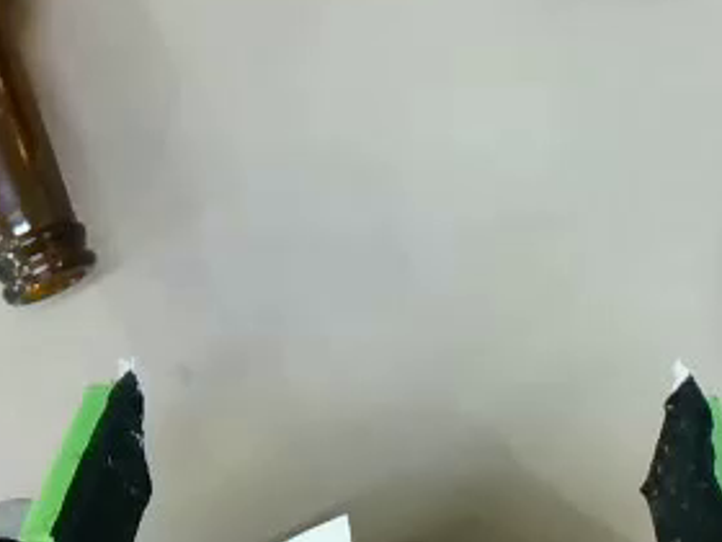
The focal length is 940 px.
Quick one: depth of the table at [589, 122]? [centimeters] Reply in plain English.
The range from the camera to the table at [589, 122] is 23.7 cm.
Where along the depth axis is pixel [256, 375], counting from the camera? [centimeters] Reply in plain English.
Measured from the camera, pixel [256, 375] is 24.8 cm away.
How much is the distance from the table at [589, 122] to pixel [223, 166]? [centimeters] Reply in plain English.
The estimated distance from pixel [223, 166] to the table at [589, 122] is 9.8 cm.
